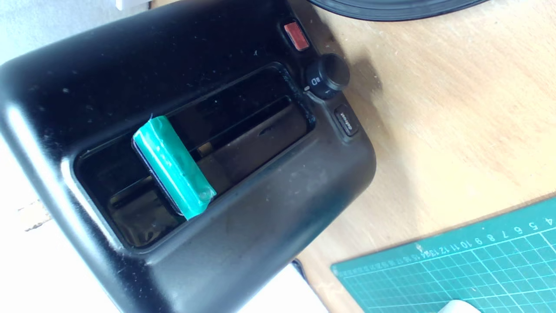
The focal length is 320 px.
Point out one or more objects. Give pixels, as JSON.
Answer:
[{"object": "green lever", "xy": [174, 166]}]

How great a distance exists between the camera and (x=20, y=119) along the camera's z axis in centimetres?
12.7

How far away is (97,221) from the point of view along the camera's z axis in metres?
0.131

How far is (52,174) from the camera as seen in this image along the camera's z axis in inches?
5.05

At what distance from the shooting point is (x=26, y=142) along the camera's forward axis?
0.419 ft

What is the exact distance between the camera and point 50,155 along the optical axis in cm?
12.8

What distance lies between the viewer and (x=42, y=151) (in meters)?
0.128
